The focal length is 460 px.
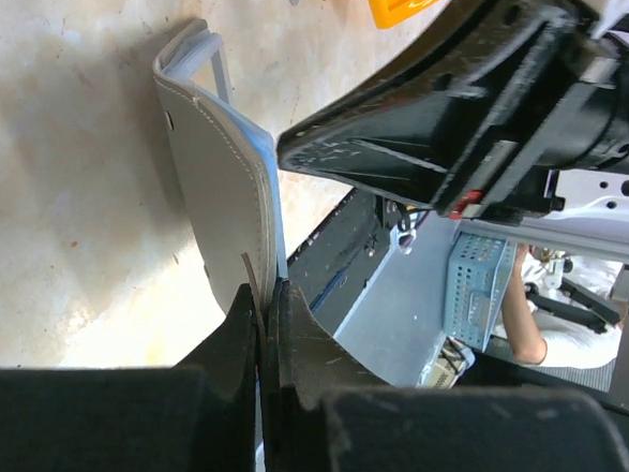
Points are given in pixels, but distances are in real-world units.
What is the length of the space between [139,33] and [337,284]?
0.286 m

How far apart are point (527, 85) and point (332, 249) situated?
239mm

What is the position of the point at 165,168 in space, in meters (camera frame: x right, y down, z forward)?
(-0.071, -0.032, 0.216)

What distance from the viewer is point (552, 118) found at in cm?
19.1

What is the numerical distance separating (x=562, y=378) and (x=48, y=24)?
1.606 meters

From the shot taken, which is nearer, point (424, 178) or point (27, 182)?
point (27, 182)

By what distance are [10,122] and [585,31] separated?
0.209 meters

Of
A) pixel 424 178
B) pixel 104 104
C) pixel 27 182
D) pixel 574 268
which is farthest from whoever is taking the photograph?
pixel 574 268

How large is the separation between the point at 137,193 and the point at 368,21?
26.3cm

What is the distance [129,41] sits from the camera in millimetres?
183

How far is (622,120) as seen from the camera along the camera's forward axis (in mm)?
216

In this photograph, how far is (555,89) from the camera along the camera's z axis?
0.188 m

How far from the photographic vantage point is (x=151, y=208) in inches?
8.40

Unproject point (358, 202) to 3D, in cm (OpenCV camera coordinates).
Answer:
(4.0, -3.2, 43.9)

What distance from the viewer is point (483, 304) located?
86.1 cm

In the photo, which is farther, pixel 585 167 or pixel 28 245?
pixel 585 167

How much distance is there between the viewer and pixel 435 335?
3.018 feet

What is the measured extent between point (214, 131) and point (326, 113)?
0.317 ft

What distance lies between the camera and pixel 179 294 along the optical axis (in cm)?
24.5

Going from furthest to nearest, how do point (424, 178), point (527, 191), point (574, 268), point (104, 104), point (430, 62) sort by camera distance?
point (574, 268) > point (527, 191) > point (424, 178) > point (430, 62) > point (104, 104)

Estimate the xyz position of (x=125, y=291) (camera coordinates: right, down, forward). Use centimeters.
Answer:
(-8.9, 2.6, 21.0)

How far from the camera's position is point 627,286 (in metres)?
0.974

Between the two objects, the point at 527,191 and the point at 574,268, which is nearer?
the point at 527,191
